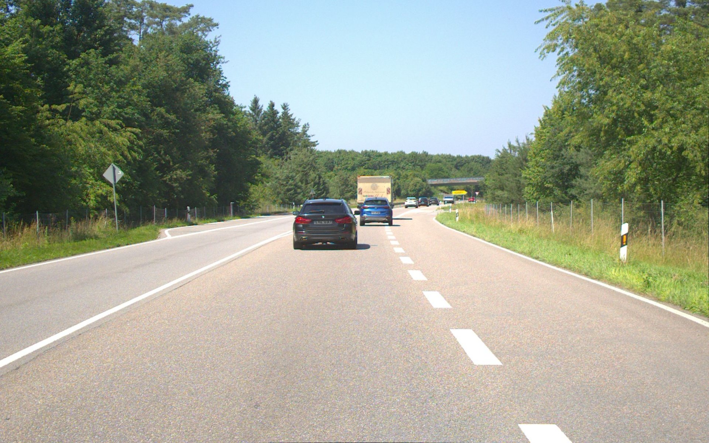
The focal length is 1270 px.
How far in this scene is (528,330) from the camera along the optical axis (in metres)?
14.3

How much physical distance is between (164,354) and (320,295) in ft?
23.8

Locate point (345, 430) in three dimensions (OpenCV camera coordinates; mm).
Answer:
(-41, 1375, 8202)

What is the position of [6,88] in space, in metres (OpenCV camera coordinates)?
(-14.46, -5.34, 52.93)

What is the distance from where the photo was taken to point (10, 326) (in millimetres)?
14535

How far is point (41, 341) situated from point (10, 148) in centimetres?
3376

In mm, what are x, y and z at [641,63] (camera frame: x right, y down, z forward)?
(9713, -5117, 42435)

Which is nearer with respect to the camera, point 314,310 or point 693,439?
point 693,439

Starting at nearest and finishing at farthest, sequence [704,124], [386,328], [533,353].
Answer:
[533,353] < [386,328] < [704,124]

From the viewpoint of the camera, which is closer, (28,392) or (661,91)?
(28,392)

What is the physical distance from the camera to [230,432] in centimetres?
807

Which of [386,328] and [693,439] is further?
[386,328]

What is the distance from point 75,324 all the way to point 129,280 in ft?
25.6

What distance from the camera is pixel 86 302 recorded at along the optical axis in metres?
17.7

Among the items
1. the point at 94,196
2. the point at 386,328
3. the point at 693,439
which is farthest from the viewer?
the point at 94,196

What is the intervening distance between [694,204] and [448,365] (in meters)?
29.9

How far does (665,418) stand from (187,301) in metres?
10.4

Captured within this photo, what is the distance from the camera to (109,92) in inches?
2720

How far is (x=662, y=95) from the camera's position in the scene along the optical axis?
1560 inches

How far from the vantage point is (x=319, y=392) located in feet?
31.6

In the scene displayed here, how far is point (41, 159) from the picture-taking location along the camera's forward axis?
52012 millimetres

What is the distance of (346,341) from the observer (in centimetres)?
1303

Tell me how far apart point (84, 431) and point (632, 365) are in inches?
210
